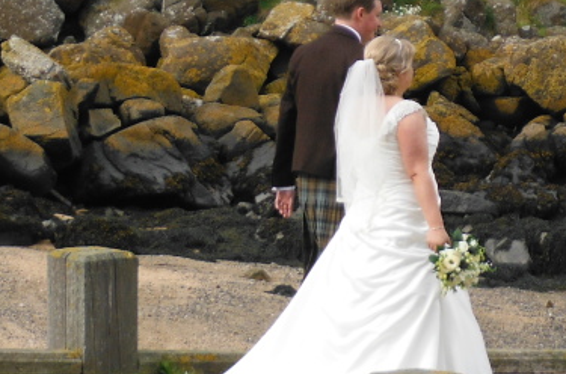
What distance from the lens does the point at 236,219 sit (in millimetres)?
21954

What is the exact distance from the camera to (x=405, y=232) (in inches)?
354

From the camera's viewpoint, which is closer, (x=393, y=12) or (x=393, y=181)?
(x=393, y=181)

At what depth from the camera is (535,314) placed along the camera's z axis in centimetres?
1852

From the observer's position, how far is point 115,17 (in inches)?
1120

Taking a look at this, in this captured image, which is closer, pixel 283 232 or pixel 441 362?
pixel 441 362

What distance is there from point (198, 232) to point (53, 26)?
8.38 m

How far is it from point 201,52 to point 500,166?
549 cm

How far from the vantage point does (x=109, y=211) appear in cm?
2230

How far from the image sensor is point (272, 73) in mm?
26966

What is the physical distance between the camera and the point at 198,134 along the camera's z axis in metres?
23.8

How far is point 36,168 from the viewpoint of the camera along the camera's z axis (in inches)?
843

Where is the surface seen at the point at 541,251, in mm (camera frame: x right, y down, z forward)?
(3479, 865, 20858)

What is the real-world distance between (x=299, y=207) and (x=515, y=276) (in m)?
10.4

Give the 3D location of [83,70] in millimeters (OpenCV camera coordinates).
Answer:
(-3107, -1826, 24313)

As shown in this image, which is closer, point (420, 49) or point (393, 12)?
point (420, 49)

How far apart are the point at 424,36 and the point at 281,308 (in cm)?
966

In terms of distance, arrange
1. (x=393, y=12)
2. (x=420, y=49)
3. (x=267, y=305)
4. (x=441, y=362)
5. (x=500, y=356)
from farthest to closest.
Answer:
(x=393, y=12) → (x=420, y=49) → (x=267, y=305) → (x=500, y=356) → (x=441, y=362)

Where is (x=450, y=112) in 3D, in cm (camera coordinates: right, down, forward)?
(272, -121, 2513)

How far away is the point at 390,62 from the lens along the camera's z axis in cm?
885

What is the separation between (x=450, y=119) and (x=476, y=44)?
3.38 metres

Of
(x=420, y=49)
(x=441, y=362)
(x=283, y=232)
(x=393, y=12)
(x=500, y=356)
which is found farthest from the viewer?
(x=393, y=12)

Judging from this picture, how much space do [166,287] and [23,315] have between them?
213cm
